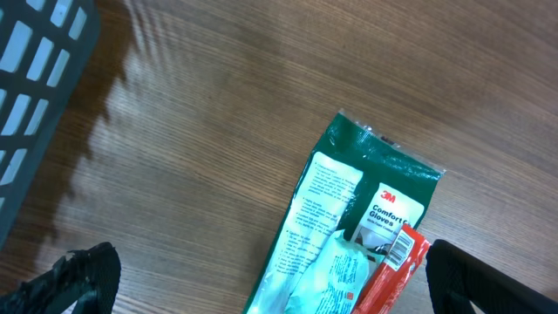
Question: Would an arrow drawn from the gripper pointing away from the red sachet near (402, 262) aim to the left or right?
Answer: Left.

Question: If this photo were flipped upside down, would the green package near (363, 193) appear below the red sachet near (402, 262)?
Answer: Yes.

